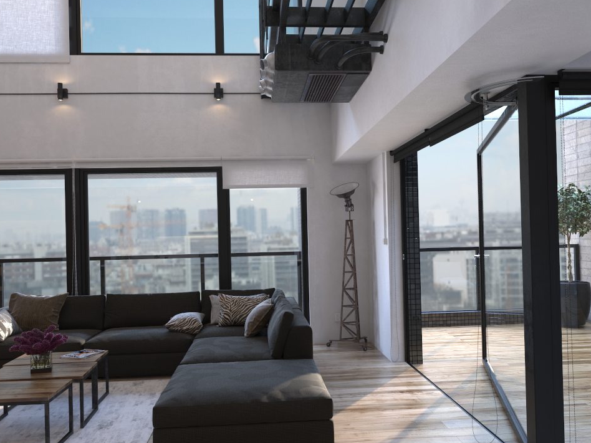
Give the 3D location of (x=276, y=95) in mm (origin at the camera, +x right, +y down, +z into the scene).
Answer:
(-165, -1092, 4813)

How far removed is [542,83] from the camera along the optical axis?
9.25 feet

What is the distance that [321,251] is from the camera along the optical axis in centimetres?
632

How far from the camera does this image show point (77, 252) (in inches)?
242

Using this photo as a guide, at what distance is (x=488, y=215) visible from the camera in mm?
4690

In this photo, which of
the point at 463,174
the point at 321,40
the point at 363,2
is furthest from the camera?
the point at 463,174

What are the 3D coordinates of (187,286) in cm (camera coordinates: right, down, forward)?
(-122, 74, 628)

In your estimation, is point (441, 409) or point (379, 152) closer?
point (441, 409)

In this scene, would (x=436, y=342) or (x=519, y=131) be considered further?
(x=436, y=342)

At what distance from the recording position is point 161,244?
20.6ft

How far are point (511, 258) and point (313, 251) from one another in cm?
301

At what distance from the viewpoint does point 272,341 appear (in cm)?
413

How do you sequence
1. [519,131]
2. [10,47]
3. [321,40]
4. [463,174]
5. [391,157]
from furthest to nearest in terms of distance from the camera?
[463,174]
[10,47]
[391,157]
[321,40]
[519,131]

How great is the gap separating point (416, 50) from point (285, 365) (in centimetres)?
217

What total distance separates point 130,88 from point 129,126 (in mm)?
418

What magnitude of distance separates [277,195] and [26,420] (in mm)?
3461

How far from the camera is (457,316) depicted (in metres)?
7.44

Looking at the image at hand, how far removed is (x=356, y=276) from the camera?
634 centimetres

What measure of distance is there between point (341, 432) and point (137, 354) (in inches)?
88.6

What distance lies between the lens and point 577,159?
287 centimetres

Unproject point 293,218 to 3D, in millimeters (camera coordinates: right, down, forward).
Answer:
(-25, -36, 6383)

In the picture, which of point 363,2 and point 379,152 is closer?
point 363,2

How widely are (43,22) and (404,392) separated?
539 centimetres
